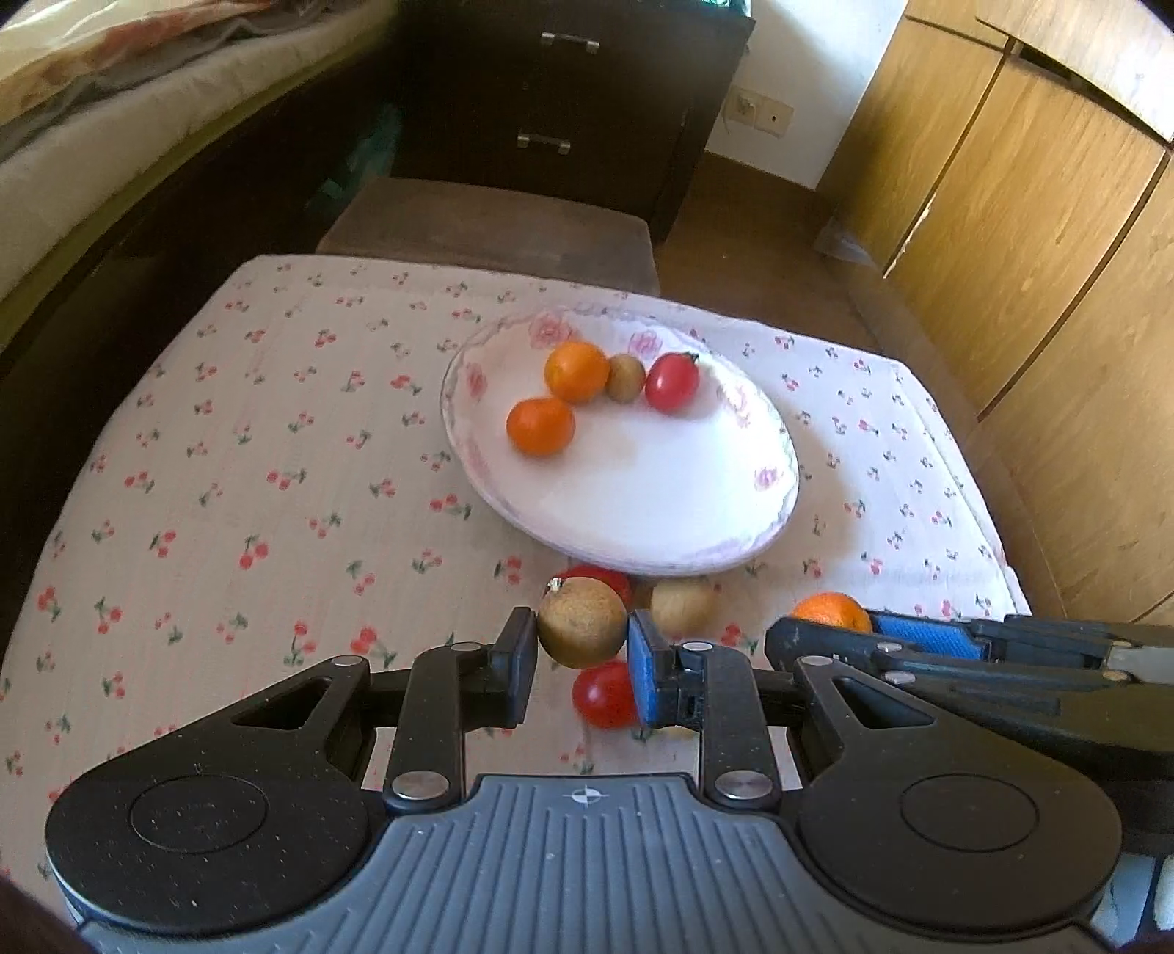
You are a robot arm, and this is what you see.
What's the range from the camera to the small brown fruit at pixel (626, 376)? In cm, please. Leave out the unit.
30.4
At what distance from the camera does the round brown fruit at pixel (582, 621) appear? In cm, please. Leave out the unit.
14.6
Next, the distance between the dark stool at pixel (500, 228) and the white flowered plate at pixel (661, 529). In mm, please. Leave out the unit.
312
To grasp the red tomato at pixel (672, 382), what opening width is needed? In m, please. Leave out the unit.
0.031
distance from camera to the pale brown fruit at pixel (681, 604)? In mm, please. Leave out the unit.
227
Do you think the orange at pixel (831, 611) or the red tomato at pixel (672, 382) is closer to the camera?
orange
